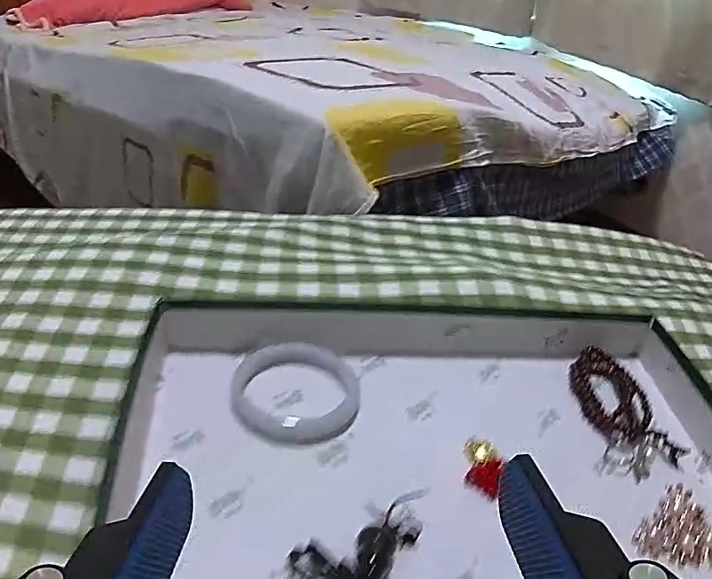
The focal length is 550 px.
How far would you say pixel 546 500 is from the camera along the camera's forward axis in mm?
94

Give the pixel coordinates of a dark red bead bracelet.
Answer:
(611, 395)

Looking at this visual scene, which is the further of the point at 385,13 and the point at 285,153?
the point at 385,13

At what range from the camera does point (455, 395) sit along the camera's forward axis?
0.307 metres

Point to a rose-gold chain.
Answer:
[682,528]

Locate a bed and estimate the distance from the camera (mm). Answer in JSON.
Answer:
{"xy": [305, 103], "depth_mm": 589}

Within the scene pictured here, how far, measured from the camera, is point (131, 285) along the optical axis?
36.4 centimetres

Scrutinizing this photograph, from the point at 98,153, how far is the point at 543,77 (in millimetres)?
1043

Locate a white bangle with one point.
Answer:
(296, 393)

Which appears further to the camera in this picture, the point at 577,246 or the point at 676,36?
the point at 676,36

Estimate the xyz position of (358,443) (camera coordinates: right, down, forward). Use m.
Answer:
(0.001, 0.078, 0.269)

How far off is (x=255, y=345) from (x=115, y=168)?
0.713 meters

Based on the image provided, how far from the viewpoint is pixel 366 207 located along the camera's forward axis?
555 millimetres

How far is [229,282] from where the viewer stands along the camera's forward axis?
0.387 metres

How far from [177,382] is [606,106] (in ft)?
4.396

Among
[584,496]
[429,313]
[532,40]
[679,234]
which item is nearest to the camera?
[584,496]

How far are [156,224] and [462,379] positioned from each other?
0.327 metres

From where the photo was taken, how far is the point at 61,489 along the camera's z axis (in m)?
0.219

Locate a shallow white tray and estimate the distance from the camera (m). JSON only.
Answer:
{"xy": [518, 331], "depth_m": 0.337}

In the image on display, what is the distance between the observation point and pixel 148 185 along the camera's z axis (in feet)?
2.658

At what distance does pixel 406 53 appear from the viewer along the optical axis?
1.117 meters

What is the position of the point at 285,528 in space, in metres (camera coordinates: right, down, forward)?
(-0.031, 0.104, 0.221)
